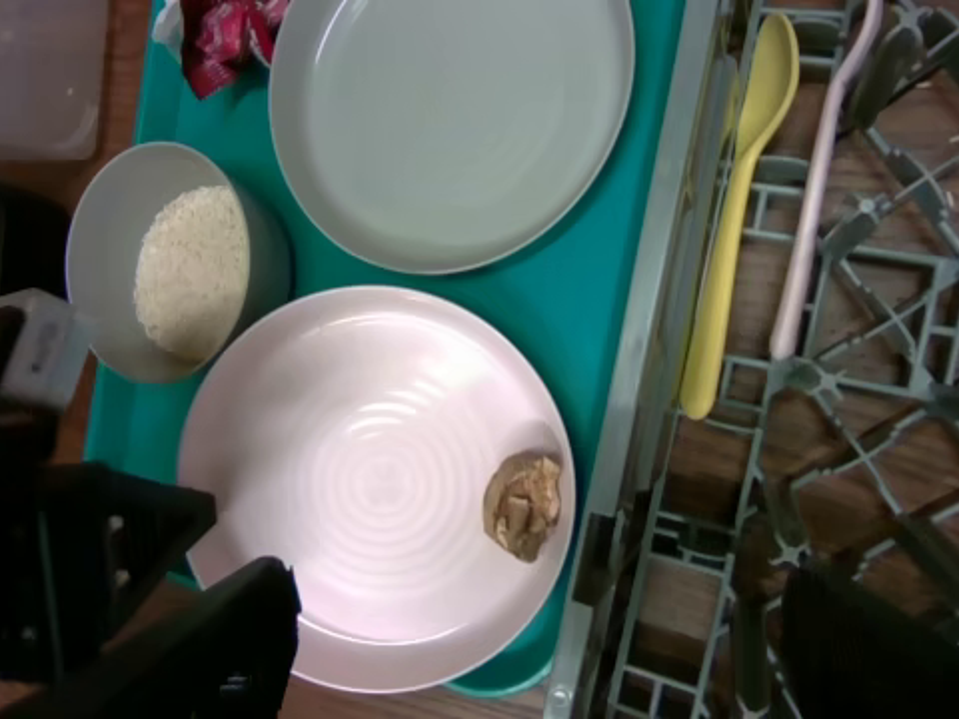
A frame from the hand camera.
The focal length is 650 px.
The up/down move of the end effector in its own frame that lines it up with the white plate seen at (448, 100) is 5 centimeters up.
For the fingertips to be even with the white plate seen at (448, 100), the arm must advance 27 centimeters.
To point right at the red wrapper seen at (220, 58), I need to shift 16 centimeters left and 7 centimeters up.
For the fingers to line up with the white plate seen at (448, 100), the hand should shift 5 centimeters left.
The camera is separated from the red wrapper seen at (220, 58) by 32 centimeters.
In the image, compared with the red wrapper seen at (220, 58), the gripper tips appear lower.
